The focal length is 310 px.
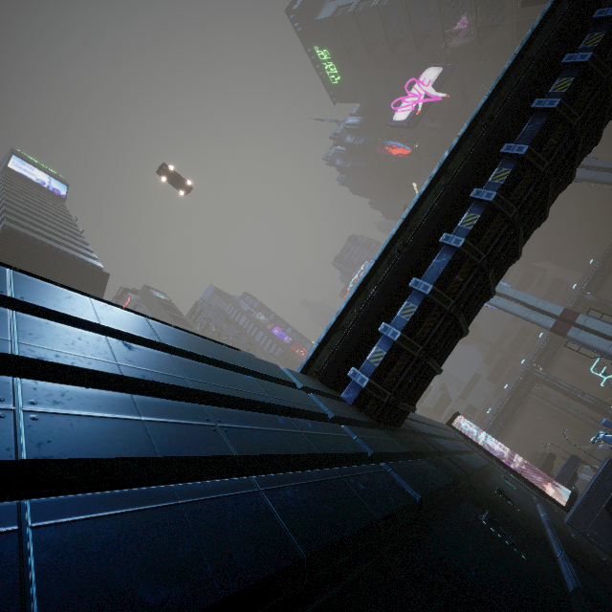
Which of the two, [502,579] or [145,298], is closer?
[502,579]

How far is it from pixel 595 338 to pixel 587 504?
15.2m

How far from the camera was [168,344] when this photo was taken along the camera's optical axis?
3.92 meters

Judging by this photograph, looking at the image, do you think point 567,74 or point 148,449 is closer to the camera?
point 148,449

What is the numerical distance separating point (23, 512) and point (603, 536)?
19.9 m

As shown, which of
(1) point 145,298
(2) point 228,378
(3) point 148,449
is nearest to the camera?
(3) point 148,449

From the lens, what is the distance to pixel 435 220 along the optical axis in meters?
7.68

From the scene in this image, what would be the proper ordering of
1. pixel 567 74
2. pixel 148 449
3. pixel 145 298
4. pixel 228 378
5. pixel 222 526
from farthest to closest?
pixel 145 298 > pixel 567 74 > pixel 228 378 > pixel 148 449 > pixel 222 526

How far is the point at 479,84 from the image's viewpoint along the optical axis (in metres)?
57.7

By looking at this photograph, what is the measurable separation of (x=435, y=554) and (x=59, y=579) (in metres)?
4.14

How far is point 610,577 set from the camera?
837cm

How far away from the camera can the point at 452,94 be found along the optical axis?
6288cm

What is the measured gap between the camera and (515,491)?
48.2ft

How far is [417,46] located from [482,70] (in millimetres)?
13382

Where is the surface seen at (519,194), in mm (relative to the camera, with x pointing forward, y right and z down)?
(7359, 5140, -2679)

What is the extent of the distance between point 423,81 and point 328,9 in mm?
27661

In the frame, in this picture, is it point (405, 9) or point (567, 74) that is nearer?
point (567, 74)

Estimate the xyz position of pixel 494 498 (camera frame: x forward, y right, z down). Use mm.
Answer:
(9523, 5878, 5997)

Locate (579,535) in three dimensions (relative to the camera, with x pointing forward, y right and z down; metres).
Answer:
(12.42, 11.12, 9.34)

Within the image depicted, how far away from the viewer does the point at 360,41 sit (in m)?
65.1

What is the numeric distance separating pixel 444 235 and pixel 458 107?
279 ft

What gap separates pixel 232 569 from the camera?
1655mm

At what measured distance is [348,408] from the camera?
7094 millimetres
